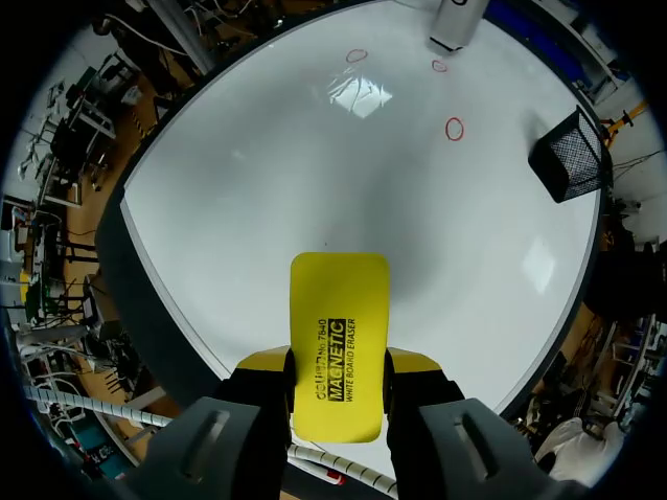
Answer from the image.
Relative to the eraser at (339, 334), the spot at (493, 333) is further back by 7.0 cm.
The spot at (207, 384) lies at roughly 17.9 cm from the camera.
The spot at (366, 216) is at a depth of 18.4 cm.
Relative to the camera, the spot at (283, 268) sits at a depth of 18.5 cm.
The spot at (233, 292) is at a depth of 18.7 cm.
